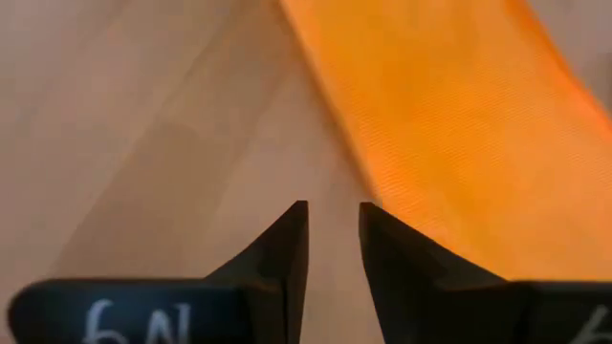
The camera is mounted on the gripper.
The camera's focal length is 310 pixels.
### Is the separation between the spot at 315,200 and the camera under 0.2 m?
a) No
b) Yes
b

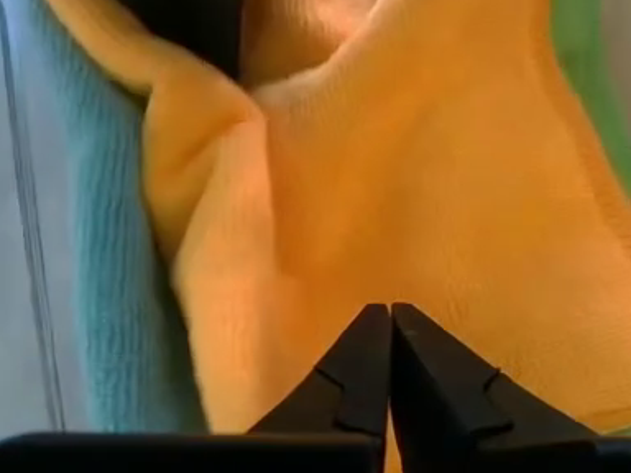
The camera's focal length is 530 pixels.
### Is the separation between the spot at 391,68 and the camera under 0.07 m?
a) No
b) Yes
a

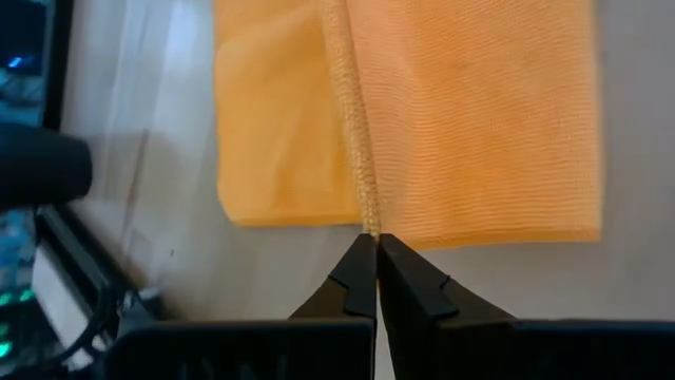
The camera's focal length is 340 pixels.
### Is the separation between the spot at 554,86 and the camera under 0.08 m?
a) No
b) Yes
a

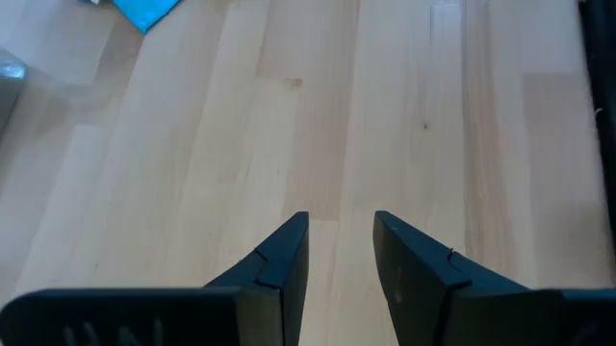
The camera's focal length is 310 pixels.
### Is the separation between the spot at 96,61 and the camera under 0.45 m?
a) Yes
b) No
a

